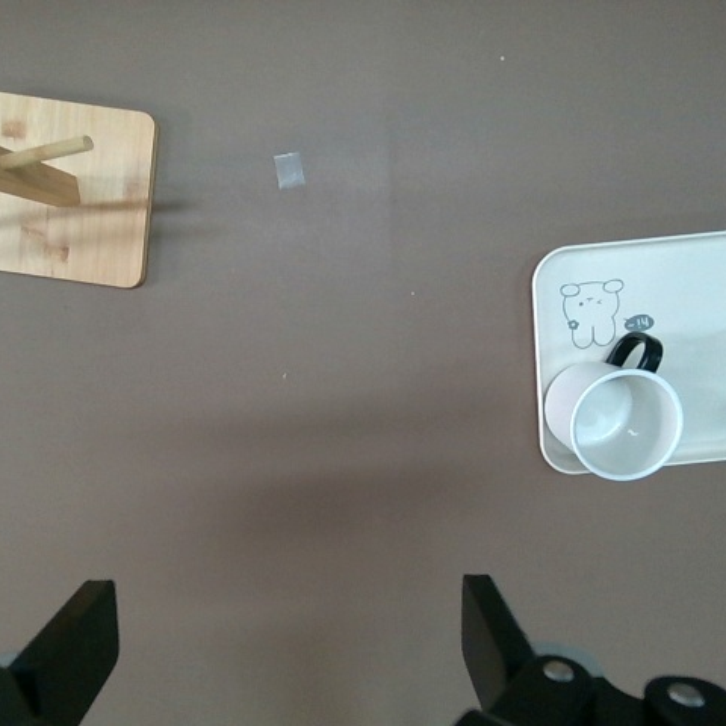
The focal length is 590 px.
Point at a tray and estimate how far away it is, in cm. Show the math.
Pixel: (693, 291)
Opposite edges: (665, 237), (685, 463)
Size in pixels = √((685 - 665)² + (463 - 237)²) = 227 px
True size ≈ 22.0 cm
Depth = focal length × true size / size in pixels = 590 × 22.0 / 227 = 57.2 cm
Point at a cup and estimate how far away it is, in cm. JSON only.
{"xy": [616, 415], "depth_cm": 56.8}
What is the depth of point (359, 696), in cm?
61.5
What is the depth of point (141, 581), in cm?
60.1
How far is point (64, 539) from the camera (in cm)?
59.6
